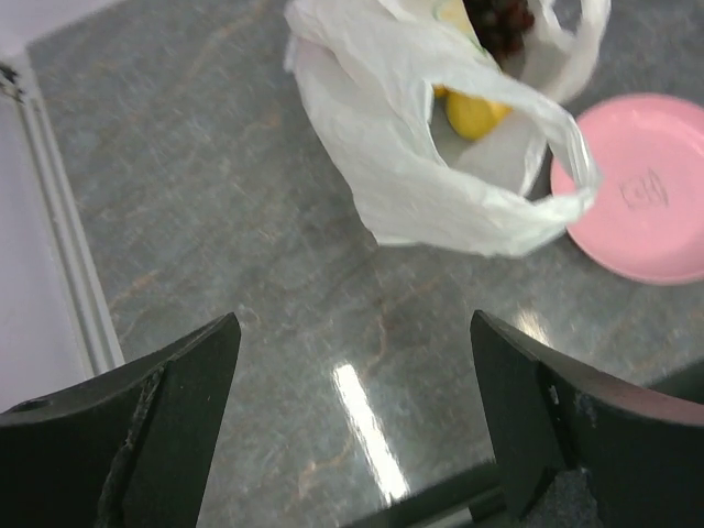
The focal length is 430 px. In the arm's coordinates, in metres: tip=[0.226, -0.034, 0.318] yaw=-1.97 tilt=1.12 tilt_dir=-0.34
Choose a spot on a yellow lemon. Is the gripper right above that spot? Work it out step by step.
Yellow lemon: pixel (475, 113)
Where the gripper would land: (393, 351)
Error right in the image ≈ 0.092 m
Error up in the image ≈ 0.238 m
Image right, in the arm's axes = (cos(yaw), sin(yaw)) = (cos(-1.97), sin(-1.97)) = (-0.389, -0.921)
Image up, in the arm's axes = (-sin(yaw), cos(yaw)) = (0.921, -0.389)
Move = error right * image right + error up * image up = 0.092 * (-0.389, -0.921) + 0.238 * (0.921, -0.389) = (0.183, -0.177) m
Target = tip + move = (0.226, -0.034) + (0.183, -0.177) = (0.409, -0.211) m
Length of the move = sqrt(0.183^2 + (-0.177)^2) = 0.255 m
Lined up (within 0.02 m)? 0.255 >= 0.02, so no
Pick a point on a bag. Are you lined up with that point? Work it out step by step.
Bag: pixel (429, 165)
Where the gripper would land: (393, 351)
Error right in the image ≈ 0.033 m
Error up in the image ≈ 0.097 m
Image right, in the arm's axes = (cos(yaw), sin(yaw)) = (cos(-1.97), sin(-1.97)) = (-0.389, -0.921)
Image up, in the arm's axes = (-sin(yaw), cos(yaw)) = (0.921, -0.389)
Move = error right * image right + error up * image up = 0.033 * (-0.389, -0.921) + 0.097 * (0.921, -0.389) = (0.076, -0.068) m
Target = tip + move = (0.226, -0.034) + (0.076, -0.068) = (0.302, -0.102) m
Length of the move = sqrt(0.076^2 + (-0.068)^2) = 0.102 m
Lined up (within 0.02 m)? 0.102 >= 0.02, so no
